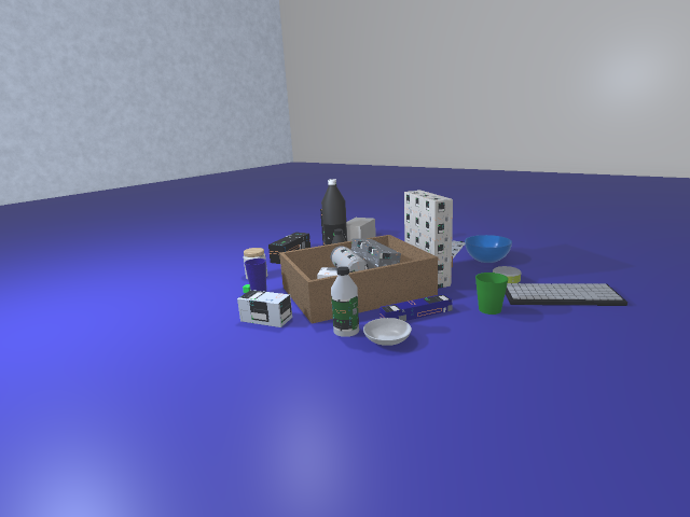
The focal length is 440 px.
[request] Estimate how far the bottle located at (x=333, y=212) lies from the box located at (x=417, y=308) in the physical scene.
[reply] around 0.549m
[request] Tell me how far into the scene the bottle located at (x=333, y=212) sits, measured from the camera.
[reply] around 1.559m
[request] How much is the distance from the spot at (x=463, y=470) to the spot at (x=646, y=476)?
[reply] around 0.264m
[request] What's the distance to the spot at (x=646, y=476) from the camera position?
[reply] around 0.641m
[request] Give me the depth of the box located at (x=417, y=308).
[reply] around 1.161m
